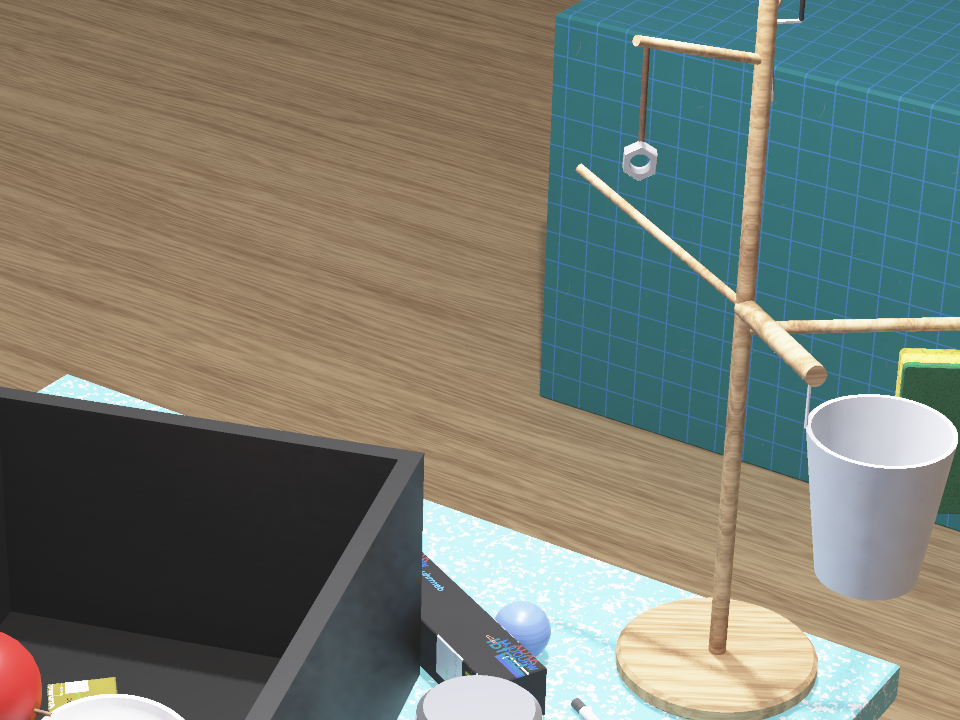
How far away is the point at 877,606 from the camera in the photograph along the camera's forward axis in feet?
10.224

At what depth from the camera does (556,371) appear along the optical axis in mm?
3496

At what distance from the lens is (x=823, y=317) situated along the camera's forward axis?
10.651 ft

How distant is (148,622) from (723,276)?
61.14 inches

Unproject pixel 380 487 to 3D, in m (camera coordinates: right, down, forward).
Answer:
(-0.063, 0.081, 1.764)

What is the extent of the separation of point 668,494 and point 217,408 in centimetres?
58.8

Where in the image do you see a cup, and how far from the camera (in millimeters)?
[875,501], 1626 millimeters

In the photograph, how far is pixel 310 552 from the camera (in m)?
1.801

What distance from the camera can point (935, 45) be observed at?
10.573 ft

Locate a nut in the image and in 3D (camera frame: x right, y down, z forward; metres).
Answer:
(640, 171), at (0.094, -0.111, 1.623)

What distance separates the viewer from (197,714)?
5.864 ft

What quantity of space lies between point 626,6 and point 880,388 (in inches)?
21.54

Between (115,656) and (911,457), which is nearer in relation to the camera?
(911,457)

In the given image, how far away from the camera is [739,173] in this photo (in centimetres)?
323.2

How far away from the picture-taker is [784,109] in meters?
3.165

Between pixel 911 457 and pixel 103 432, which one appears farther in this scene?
pixel 103 432

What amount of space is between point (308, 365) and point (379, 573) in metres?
1.910

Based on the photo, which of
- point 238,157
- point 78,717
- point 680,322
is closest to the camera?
point 78,717

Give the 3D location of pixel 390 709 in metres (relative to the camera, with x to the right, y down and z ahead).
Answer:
(-0.057, 0.224, 1.771)
